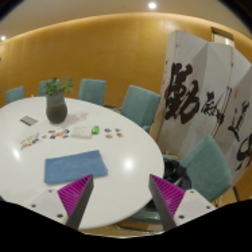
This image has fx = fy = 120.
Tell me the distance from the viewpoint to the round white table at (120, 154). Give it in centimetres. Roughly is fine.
71

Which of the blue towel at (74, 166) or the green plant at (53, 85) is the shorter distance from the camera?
blue towel

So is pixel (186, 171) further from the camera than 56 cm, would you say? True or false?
true

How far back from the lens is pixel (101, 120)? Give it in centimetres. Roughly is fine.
105

